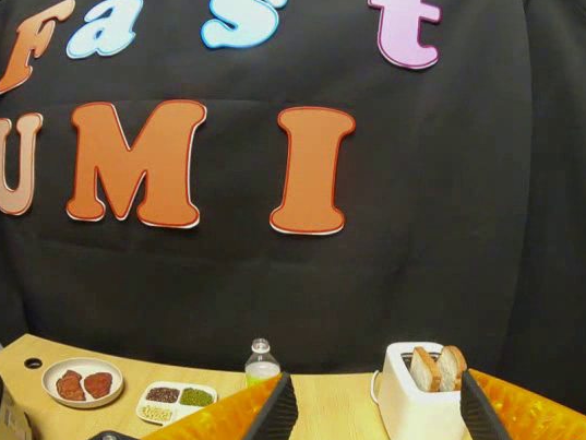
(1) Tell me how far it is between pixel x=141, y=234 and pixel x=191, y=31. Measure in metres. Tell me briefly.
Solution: I get 0.551 metres.
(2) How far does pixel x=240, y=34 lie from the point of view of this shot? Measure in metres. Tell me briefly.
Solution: I'd say 0.716 metres.
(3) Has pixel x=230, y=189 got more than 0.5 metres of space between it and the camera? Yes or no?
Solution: Yes.
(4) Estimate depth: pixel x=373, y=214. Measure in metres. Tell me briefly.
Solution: Roughly 0.765 metres from the viewpoint.
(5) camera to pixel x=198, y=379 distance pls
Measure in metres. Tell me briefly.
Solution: I'd estimate 0.725 metres.
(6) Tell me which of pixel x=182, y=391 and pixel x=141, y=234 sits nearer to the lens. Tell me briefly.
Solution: Pixel x=182, y=391 is nearer the lens.
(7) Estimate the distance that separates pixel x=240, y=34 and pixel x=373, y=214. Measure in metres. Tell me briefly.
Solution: They're about 0.580 metres apart.
